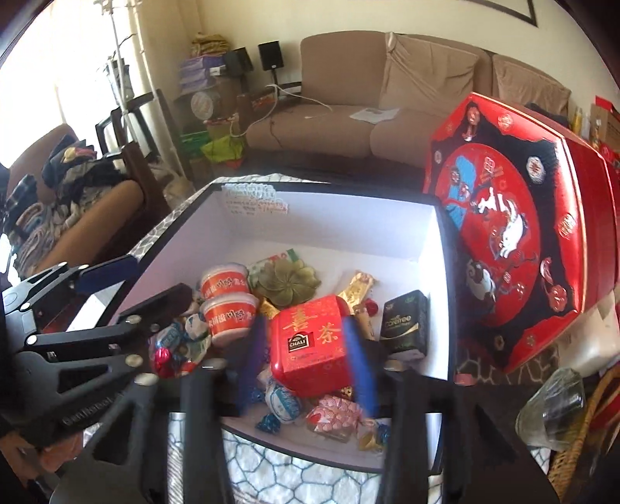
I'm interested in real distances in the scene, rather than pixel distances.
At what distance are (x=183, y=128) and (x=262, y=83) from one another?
72.5 centimetres

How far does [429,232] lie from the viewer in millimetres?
286

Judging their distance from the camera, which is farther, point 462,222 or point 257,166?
point 257,166

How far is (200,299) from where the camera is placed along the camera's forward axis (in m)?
0.312

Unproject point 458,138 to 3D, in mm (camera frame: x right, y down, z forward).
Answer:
(152, -116, 178)

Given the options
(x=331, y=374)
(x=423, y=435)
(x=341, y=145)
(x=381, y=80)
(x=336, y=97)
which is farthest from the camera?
(x=336, y=97)

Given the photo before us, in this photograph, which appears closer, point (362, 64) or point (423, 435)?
point (423, 435)

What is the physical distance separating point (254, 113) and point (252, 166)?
0.297 meters

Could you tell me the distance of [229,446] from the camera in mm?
190

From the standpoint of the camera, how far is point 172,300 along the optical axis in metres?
0.118

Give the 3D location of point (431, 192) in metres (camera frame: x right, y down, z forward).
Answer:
(0.161, -0.081, 0.265)

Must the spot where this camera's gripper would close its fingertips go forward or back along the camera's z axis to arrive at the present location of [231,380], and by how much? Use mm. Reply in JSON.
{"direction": "back", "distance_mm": 57}

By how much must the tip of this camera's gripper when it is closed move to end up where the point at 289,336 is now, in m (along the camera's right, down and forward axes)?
(-0.014, 0.032, 0.068)

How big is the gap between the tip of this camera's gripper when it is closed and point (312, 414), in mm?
124

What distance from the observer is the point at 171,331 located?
26.9cm

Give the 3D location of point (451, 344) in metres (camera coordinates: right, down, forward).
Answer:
(0.108, 0.064, 0.143)

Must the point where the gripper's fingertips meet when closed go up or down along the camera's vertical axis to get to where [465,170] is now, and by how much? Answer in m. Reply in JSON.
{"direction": "up", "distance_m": 0.121}

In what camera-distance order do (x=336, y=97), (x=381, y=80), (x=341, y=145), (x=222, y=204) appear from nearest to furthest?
(x=222, y=204) → (x=341, y=145) → (x=381, y=80) → (x=336, y=97)

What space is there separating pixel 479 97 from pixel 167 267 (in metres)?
0.399

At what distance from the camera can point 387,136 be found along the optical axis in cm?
80.5

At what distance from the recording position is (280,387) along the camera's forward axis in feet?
0.702

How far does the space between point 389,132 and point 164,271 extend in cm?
89.5

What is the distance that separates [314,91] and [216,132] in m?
0.667

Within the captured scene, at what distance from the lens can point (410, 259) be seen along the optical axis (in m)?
0.335

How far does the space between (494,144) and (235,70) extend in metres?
1.836

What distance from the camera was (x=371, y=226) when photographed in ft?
1.045
